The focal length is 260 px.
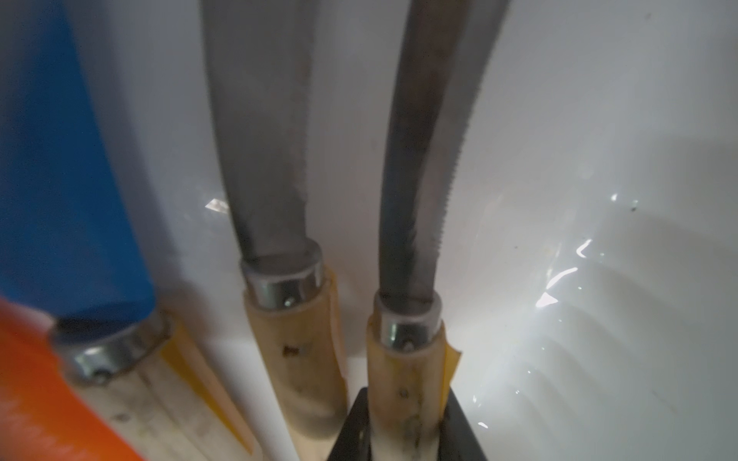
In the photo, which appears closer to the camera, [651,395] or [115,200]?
[115,200]

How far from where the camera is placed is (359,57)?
0.05 m

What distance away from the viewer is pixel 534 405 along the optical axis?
127 millimetres

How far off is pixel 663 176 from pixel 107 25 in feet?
0.40

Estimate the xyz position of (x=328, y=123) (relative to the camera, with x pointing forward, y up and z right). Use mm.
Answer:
(53, 23, -12)

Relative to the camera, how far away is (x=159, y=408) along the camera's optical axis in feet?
0.21

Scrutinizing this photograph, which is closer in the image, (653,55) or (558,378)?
(653,55)

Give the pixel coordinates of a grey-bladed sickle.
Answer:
(405,359)

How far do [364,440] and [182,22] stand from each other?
89 mm

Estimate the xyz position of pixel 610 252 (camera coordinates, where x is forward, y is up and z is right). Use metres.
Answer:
(0.085, -0.003, 0.074)

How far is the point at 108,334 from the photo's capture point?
5.4cm

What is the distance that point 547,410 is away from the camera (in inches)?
4.76

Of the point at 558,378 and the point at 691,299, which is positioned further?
the point at 558,378

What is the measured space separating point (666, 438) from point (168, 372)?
0.15 metres

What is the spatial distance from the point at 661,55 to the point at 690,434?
4.07 inches

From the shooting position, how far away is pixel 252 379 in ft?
0.31

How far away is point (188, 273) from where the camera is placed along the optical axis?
0.209 ft

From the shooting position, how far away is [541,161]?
70 millimetres
